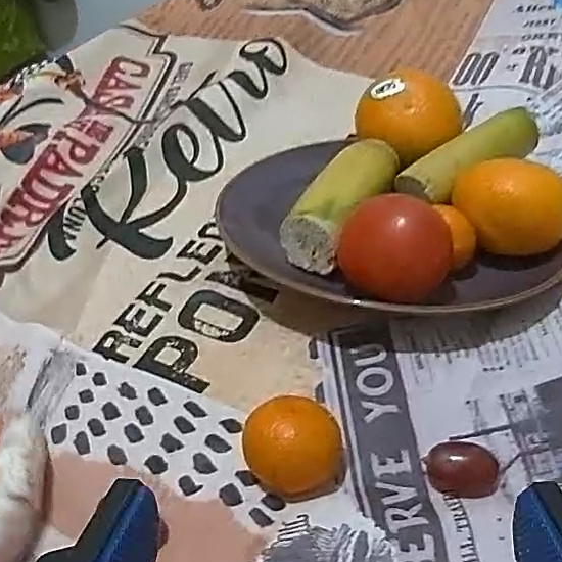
1. The red tomato near (392, 239) doesn't move. Which way, right or left, does the plate near (262, 193) need to travel in the image to reach it?
Right.
2. In image coordinates, must the small orange near (410, 110) move up or down to reach the red tomato near (392, 239)?
Down.
3. left or right: which way should the small orange near (410, 110) move to be centred horizontally in the shot?
Left.
4. Is the red tomato near (392, 239) less wide than 10 centimeters?
Yep.
